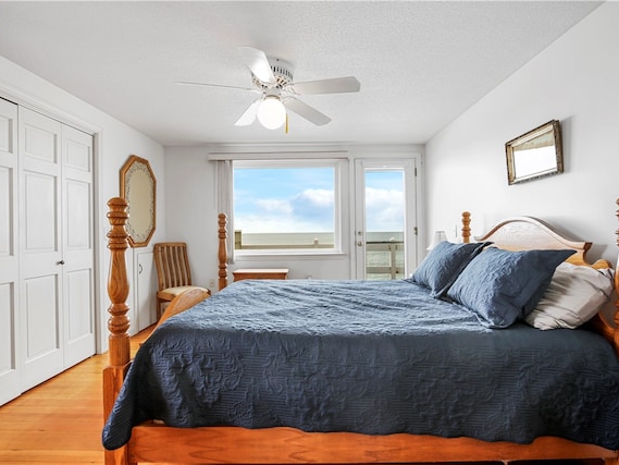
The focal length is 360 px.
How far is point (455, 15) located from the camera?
190 centimetres

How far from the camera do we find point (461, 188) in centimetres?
359

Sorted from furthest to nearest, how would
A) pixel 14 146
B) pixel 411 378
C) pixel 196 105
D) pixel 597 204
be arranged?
pixel 196 105 > pixel 14 146 > pixel 597 204 > pixel 411 378

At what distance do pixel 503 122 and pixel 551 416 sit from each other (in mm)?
2183

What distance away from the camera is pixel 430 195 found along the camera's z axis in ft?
15.1

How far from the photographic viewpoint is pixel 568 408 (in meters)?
1.37

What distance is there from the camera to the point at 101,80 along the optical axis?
2755mm

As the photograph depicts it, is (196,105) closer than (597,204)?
No

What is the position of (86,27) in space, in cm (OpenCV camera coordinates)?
(-124, -114, 205)

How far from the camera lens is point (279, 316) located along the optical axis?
182 centimetres

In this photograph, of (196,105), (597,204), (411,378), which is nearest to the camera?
(411,378)

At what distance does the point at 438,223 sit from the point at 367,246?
103cm

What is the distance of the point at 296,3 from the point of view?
5.95ft

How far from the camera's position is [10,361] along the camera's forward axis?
2.54 m

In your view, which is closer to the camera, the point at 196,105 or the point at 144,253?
the point at 196,105

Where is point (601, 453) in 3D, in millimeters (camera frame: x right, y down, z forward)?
(1168, 884, 1404)

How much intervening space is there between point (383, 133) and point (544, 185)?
2.25 m

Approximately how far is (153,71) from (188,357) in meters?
2.08

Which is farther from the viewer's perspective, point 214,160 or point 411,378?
point 214,160

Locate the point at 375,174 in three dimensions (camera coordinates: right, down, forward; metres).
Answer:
(0.91, -0.78, 4.88)

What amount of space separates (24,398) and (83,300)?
3.01 feet

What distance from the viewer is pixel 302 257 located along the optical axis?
488 centimetres

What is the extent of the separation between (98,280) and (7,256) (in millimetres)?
996
